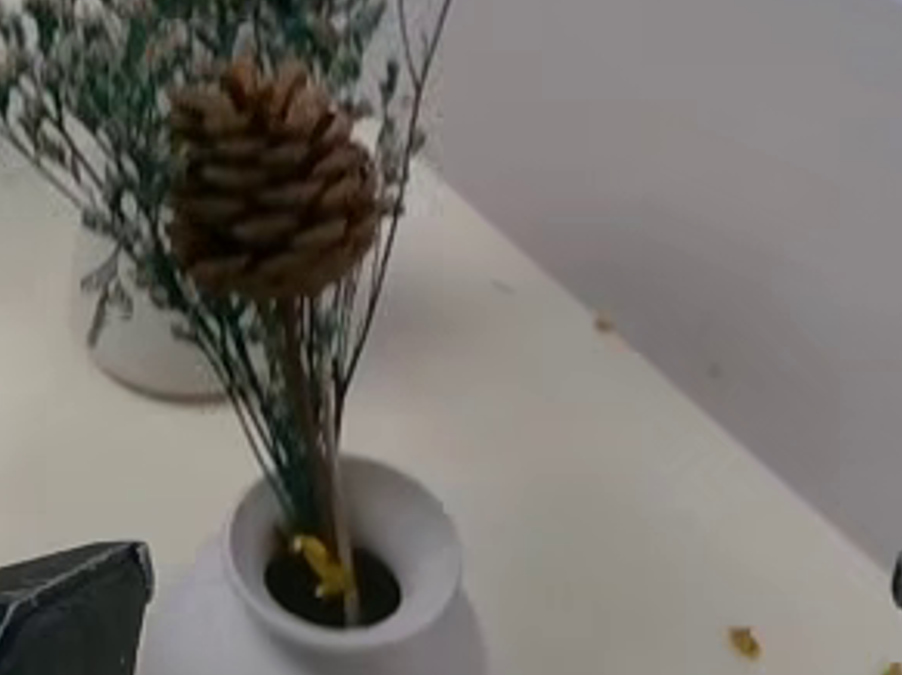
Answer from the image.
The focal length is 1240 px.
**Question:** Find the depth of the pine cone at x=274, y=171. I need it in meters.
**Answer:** 0.183 m.

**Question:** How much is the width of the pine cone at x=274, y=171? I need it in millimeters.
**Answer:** 30 mm.

